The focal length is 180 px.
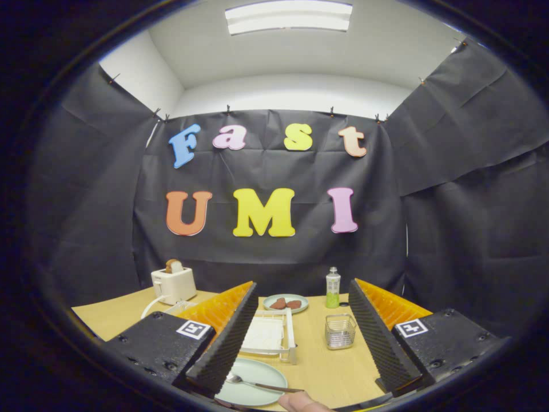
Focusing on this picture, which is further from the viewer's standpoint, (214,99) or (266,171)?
(214,99)

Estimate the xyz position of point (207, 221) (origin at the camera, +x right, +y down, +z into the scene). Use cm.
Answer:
(-39.2, 9.7, 101.7)

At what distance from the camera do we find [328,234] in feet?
3.20

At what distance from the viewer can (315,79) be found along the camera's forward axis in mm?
1386

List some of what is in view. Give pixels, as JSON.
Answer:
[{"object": "light wooden table", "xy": [327, 372]}]

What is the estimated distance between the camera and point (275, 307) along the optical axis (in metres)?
0.66

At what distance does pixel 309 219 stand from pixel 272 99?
1174mm

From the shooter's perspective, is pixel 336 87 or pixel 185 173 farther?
pixel 336 87

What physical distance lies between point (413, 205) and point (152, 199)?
164.7 cm

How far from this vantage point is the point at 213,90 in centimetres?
145.4

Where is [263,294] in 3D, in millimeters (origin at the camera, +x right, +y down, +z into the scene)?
(-80, 556, 912)

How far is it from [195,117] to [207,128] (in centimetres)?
21.4

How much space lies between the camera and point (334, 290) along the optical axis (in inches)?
25.02

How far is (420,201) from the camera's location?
0.80 metres

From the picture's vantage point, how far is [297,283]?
0.92 metres

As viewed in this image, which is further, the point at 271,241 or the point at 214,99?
the point at 214,99

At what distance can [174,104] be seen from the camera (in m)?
1.46

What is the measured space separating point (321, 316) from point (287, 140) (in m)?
1.11
